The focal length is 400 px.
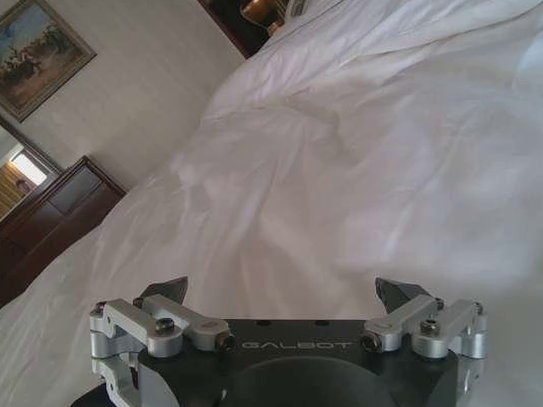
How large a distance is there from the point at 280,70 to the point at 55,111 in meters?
2.802

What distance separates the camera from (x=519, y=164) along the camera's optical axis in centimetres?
22.1

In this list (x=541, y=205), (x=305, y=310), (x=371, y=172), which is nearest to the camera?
(x=541, y=205)

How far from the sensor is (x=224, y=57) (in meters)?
3.465

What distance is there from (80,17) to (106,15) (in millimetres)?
198

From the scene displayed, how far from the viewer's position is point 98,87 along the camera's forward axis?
3.144 m

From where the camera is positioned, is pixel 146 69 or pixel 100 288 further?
pixel 146 69

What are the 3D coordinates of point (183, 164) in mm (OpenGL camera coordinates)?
(-218, 97, -985)

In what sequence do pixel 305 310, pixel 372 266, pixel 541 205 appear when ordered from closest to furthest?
pixel 541 205, pixel 372 266, pixel 305 310

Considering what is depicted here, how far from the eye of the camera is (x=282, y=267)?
0.325 metres

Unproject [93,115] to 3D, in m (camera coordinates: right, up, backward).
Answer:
(-1.437, 0.710, -3.156)

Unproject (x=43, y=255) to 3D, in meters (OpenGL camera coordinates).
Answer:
(-1.600, -0.366, -2.744)

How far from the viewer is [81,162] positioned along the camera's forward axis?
2.756m

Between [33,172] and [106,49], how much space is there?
3.728 feet

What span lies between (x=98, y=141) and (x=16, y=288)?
125.1 cm

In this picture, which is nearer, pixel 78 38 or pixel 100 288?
pixel 100 288

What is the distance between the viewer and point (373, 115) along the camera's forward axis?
36.4cm

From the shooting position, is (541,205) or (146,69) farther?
(146,69)

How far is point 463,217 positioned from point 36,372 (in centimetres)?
58.4

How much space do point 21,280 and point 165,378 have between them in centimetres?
315.8

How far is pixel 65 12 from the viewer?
299.0cm

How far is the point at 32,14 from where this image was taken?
2.910 m

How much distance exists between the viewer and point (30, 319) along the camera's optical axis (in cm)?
85.3
